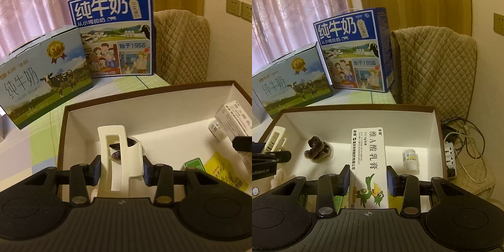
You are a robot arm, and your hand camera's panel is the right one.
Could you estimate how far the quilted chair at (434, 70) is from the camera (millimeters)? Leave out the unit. 537
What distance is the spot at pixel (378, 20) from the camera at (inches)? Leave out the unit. 12.4
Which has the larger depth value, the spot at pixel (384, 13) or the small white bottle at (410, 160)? spot at pixel (384, 13)
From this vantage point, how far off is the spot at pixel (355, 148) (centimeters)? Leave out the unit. 14.3
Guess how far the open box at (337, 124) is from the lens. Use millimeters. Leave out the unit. 300
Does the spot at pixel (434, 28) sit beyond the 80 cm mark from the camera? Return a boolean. False
